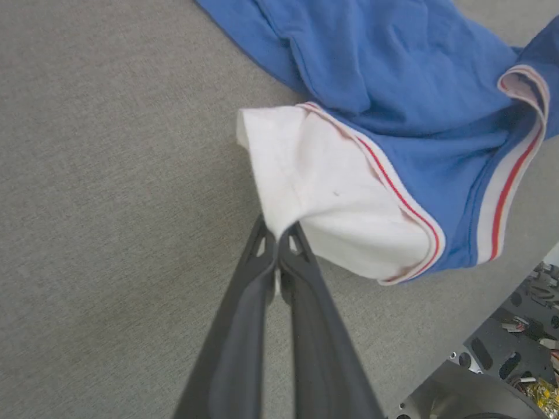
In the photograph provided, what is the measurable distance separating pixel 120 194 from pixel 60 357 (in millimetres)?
97

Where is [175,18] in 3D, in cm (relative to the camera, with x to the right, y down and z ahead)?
(-7.4, -13.7, 19.1)

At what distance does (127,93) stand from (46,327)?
0.147m

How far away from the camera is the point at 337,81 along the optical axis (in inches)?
7.34

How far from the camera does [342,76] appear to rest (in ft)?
0.610

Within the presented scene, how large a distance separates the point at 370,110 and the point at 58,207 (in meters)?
0.209

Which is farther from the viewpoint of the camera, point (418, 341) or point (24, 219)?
point (418, 341)

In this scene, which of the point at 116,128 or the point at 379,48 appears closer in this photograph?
the point at 116,128

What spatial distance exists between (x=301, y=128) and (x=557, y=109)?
0.245 metres

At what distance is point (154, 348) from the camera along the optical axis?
0.535 ft

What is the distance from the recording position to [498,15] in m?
0.288

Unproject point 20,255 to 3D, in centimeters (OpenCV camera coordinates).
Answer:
(-14.5, 2.6, 14.8)

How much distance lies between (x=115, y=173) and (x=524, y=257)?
0.357 metres

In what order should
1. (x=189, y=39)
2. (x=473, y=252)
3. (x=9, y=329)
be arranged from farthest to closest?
1. (x=473, y=252)
2. (x=189, y=39)
3. (x=9, y=329)

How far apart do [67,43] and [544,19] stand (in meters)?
0.485

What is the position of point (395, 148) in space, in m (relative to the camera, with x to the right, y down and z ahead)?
(0.080, -0.043, 0.200)

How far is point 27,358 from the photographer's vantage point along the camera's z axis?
14.4 centimetres

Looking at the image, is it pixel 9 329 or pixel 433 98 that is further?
pixel 433 98

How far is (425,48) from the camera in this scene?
21.4 cm

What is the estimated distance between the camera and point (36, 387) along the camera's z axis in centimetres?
14.5

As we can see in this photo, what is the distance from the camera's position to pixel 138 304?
16.2 centimetres

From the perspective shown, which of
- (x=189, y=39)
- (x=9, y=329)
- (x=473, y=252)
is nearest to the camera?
(x=9, y=329)

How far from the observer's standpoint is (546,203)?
0.286m
